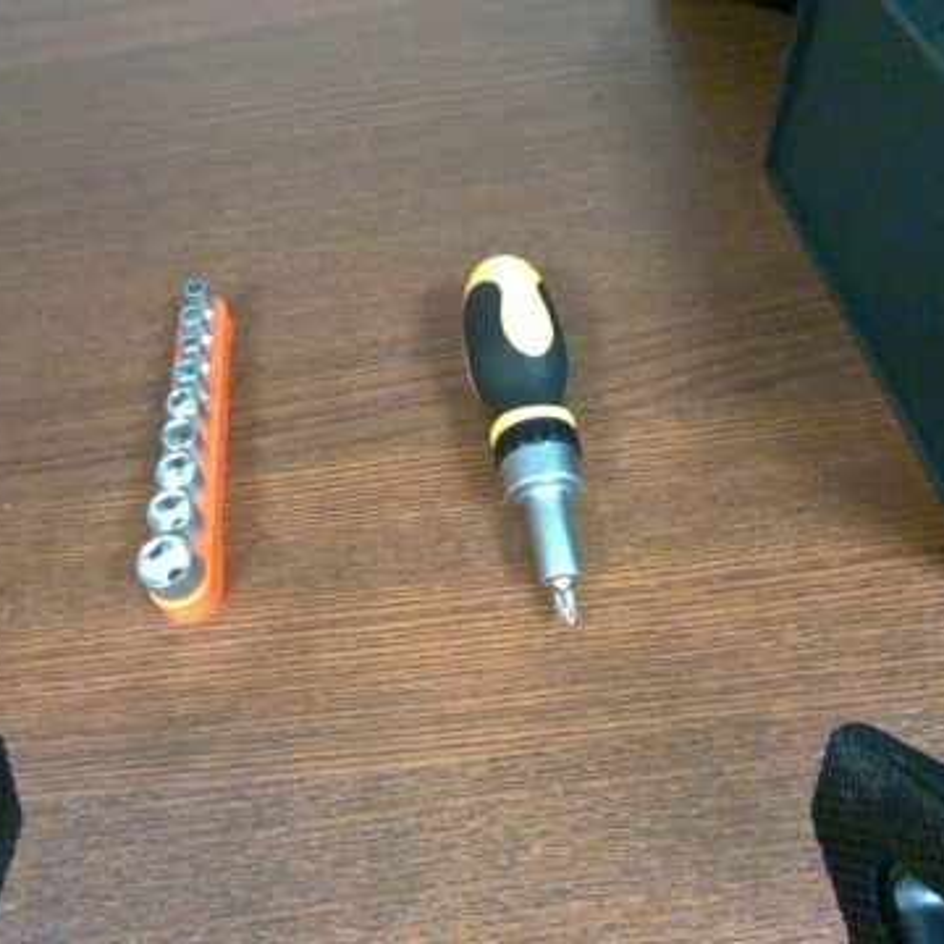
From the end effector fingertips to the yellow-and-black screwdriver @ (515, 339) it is 17.1 cm.
